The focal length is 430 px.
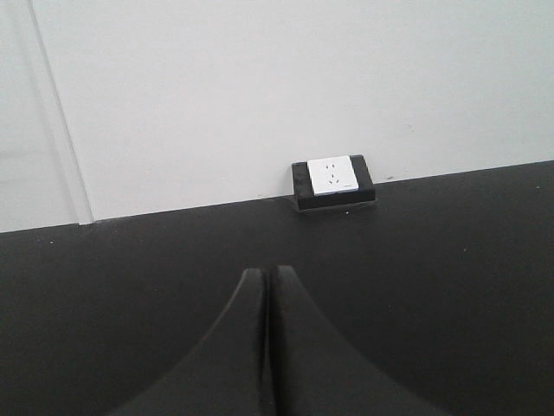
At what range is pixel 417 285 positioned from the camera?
0.527m

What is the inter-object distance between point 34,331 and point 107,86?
0.448 meters

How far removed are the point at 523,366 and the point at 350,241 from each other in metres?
0.299

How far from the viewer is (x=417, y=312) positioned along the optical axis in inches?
18.84

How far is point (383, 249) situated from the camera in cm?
62.5

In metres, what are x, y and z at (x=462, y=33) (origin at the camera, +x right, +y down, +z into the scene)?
(0.359, -0.287, 0.798)

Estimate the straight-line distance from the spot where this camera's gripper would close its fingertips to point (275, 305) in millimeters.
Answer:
20

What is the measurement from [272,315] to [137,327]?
45.7 centimetres

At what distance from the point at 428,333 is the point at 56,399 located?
373 mm

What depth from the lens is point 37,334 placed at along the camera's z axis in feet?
1.709

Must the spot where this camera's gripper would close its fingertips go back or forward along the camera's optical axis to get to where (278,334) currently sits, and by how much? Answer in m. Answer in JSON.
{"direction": "back", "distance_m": 0.024}

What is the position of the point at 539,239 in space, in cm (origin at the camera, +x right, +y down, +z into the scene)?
(37.5, 7.0, 59.9)

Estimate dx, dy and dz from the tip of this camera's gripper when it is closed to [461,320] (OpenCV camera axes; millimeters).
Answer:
(205, 109, 338)

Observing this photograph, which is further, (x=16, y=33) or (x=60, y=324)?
(x=16, y=33)

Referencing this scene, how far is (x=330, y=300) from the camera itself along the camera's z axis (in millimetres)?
520

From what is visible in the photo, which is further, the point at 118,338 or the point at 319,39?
the point at 319,39

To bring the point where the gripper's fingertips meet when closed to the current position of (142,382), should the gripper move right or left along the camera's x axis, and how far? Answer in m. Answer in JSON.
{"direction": "left", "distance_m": 0.124}

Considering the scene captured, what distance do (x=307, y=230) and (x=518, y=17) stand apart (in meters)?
0.557

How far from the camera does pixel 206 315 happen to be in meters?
0.520

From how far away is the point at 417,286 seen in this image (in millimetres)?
527

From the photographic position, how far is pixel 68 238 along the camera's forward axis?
2.567 feet

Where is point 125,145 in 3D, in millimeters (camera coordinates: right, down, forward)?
(-277, -85, 834)

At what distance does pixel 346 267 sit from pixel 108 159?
0.516 m

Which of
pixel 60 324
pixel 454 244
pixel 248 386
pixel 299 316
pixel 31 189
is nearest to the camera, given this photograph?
pixel 248 386

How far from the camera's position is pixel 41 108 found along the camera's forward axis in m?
0.794

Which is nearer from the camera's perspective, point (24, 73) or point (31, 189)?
point (24, 73)

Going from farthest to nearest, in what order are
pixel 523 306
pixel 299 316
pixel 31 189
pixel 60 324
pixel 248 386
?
pixel 31 189
pixel 60 324
pixel 523 306
pixel 299 316
pixel 248 386
